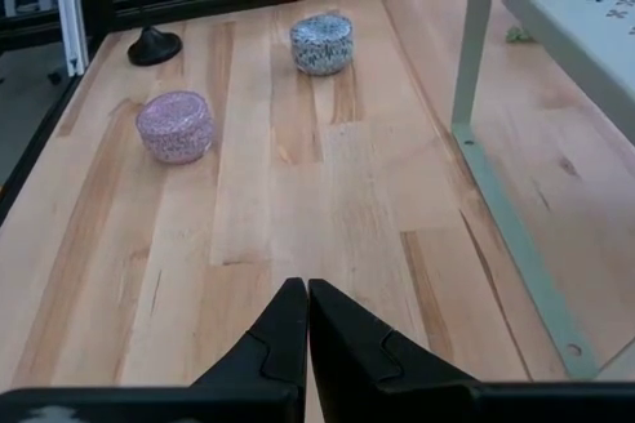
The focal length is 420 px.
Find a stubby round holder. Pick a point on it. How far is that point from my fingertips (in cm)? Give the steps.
Where the fingertips would meet: pixel (315, 301), depth: about 10.9 cm
Stubby round holder: pixel (320, 32), depth: about 40.4 cm
Ahead = object depth - fingertip depth = 40.4 - 10.9 = 29.5 cm
Right of the fingertips: about 3.4 cm
Down from the fingertips: about -20.9 cm
Total distance = sqrt(ahead^2 + right^2 + down^2) = sqrt(29.5^2 + 3.4^2 + (-20.9)^2) = 36.3 cm
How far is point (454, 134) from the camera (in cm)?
33.5
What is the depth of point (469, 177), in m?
0.307
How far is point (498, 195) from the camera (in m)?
0.291
